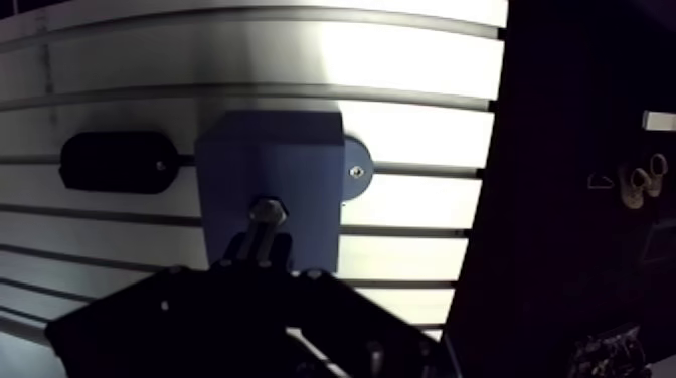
is the point at (480, 85) more distant from the lens than the point at (528, 194)
=> no
how far away is the point at (643, 122) from the camera in this shot
Tell me briefly.
=> Somewhere near 119.1 centimeters.
Find the distance between the point at (643, 122) and the point at (480, 85). Tell me briefly.
=> Close to 154.3 centimeters.
